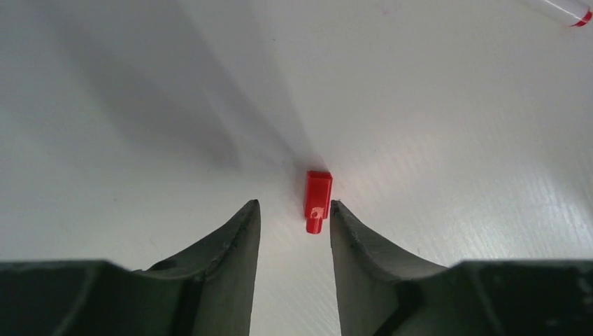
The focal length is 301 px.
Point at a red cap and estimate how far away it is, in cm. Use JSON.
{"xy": [318, 199], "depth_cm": 16.4}
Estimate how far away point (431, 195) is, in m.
0.174
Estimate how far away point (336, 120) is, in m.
0.157
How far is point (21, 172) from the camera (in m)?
0.158
